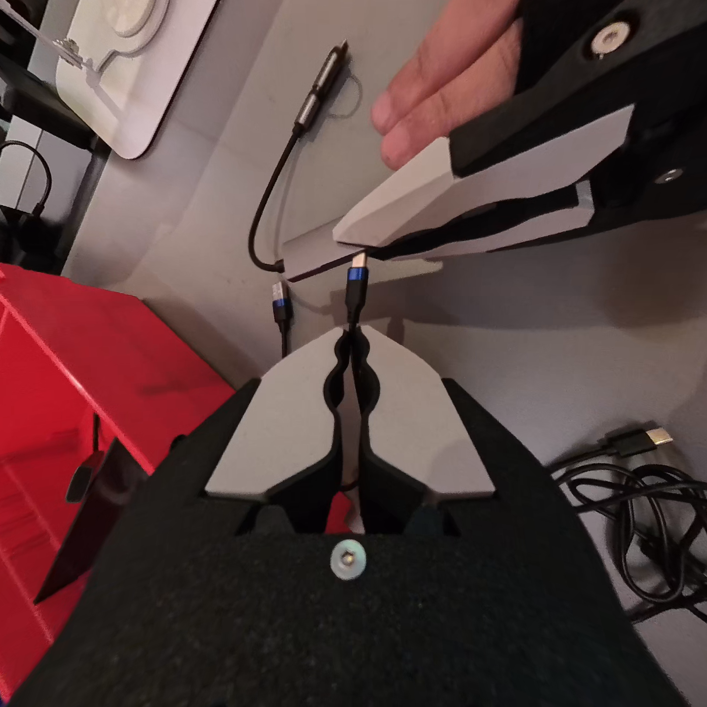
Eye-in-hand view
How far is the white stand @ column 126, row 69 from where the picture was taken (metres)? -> I'd estimate 0.267 metres.
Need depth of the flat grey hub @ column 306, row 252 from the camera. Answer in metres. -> The camera is 0.153 metres from the flat grey hub @ column 306, row 252.
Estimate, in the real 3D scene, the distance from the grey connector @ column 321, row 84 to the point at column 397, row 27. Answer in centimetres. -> Best guess: 5.7 centimetres.
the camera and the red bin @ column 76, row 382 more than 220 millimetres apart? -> No
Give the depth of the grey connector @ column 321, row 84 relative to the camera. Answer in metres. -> 0.195 metres.
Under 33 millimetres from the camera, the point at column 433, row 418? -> No
